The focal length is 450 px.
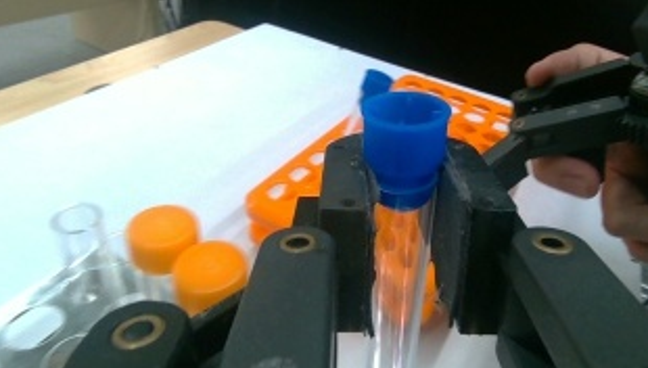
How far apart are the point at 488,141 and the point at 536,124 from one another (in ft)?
0.496

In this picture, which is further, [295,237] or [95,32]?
[95,32]

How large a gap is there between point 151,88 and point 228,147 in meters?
0.135

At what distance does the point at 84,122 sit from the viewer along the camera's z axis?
1.340 ft

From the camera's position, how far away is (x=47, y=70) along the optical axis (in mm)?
1807

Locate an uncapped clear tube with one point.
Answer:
(82,231)

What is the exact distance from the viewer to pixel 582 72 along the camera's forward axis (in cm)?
21.3

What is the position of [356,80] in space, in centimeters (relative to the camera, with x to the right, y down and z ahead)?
(3.8, -12.0, 51.8)

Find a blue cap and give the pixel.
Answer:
[400,141]

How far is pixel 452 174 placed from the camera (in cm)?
8.5

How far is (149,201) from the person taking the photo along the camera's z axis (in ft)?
1.095

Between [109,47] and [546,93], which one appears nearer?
[546,93]

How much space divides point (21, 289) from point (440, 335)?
24.1 centimetres

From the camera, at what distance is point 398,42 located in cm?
118.1

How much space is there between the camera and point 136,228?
13.9 cm

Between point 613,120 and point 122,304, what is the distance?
0.218 meters

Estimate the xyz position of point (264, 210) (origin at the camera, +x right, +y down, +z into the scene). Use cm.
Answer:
(-3.4, 1.5, 26.7)

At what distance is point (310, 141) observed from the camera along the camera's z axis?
1.355 ft

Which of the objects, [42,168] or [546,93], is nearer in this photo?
[546,93]
